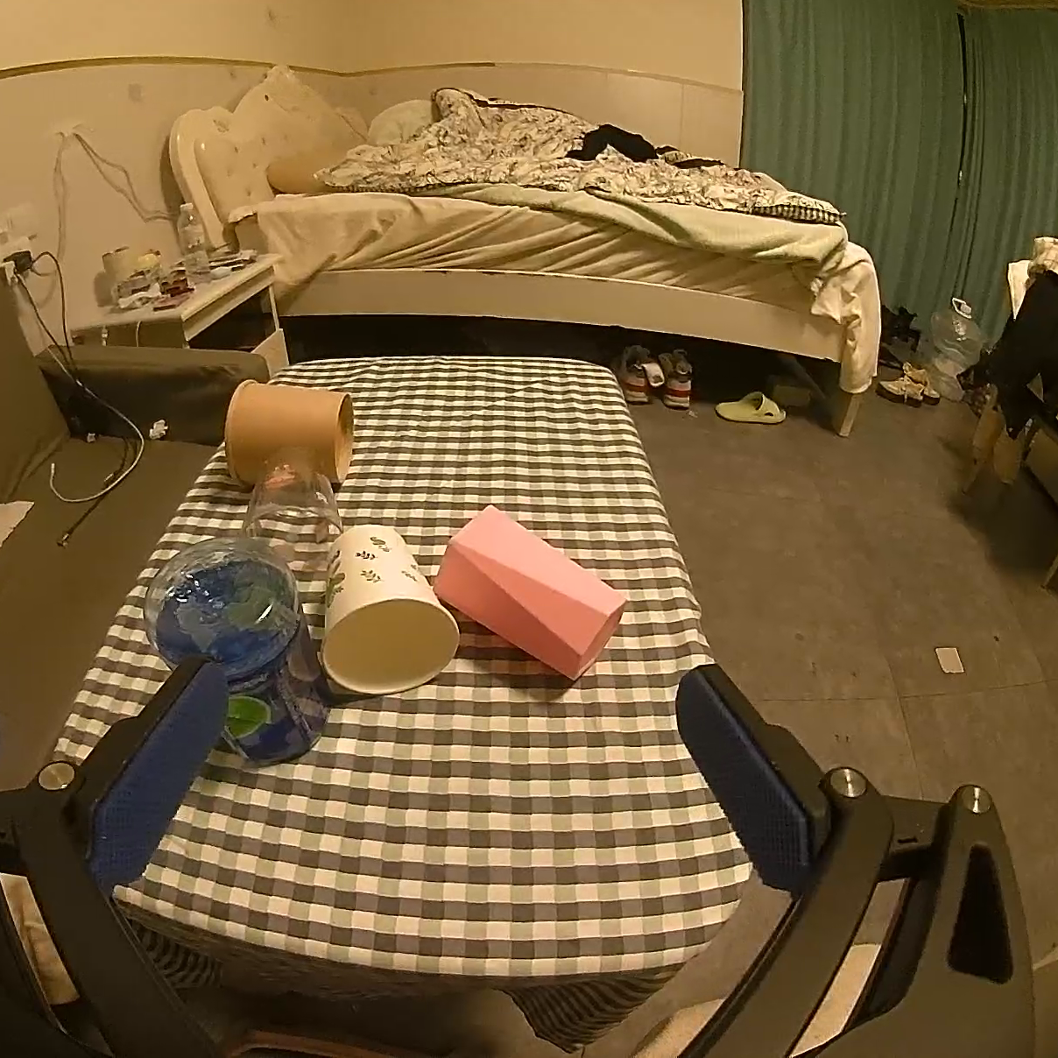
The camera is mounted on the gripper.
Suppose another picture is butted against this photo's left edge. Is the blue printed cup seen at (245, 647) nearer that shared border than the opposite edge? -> Yes
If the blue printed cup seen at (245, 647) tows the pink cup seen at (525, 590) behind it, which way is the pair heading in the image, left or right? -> Left
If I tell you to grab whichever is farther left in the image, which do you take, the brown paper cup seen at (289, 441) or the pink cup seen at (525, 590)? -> The brown paper cup
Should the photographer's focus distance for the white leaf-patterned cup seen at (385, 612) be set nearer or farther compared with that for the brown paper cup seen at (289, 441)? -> Nearer
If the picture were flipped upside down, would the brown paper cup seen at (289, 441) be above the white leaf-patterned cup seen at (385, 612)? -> No
